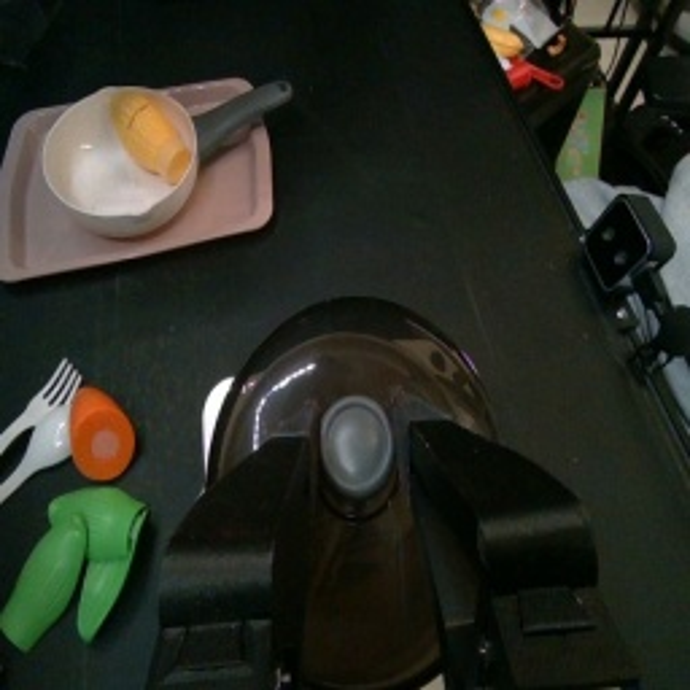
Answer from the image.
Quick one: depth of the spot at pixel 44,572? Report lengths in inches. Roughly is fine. It's about 9 inches away.
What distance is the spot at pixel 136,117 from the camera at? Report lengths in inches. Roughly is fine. I'd say 14 inches.
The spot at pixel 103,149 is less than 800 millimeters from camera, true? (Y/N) Y
